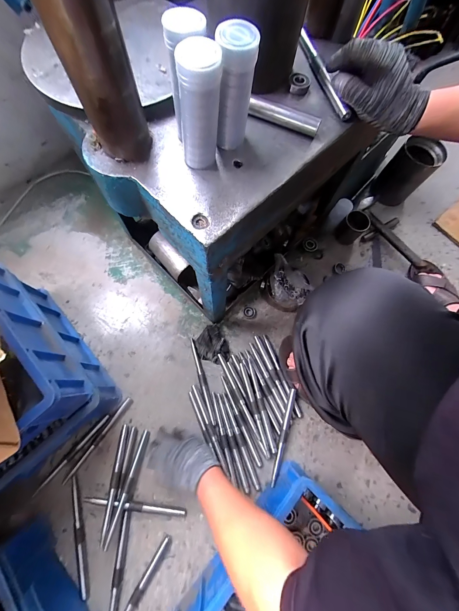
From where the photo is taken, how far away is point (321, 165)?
1.314ft

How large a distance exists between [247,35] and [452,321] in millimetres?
334

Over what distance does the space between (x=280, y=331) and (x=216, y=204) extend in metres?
0.483

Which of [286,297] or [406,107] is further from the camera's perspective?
[286,297]

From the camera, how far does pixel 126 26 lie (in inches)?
15.58

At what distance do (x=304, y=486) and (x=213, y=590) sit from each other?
0.262 metres

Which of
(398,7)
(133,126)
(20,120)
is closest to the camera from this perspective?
(133,126)

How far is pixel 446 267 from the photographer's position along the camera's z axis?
815mm

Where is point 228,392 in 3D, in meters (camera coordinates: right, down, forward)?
(-0.004, 0.216, 0.682)

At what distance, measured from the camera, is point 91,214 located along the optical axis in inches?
31.94

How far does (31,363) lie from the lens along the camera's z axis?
1.393 feet

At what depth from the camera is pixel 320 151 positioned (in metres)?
0.357

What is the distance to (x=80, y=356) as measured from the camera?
67.2 centimetres

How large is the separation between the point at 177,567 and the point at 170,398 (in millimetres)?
334

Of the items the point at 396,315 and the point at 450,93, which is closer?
the point at 396,315

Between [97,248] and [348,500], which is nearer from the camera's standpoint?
[348,500]

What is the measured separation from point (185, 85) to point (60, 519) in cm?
83.7

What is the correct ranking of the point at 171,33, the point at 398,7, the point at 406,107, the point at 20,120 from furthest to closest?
1. the point at 20,120
2. the point at 398,7
3. the point at 406,107
4. the point at 171,33

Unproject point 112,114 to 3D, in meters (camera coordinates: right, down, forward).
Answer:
(-0.130, -0.211, 0.279)

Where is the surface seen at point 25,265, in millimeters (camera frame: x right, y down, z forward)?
(-590, -117, 756)

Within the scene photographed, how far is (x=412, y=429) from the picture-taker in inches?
10.29

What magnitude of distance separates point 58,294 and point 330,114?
0.770 meters

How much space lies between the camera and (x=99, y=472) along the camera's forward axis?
638 mm
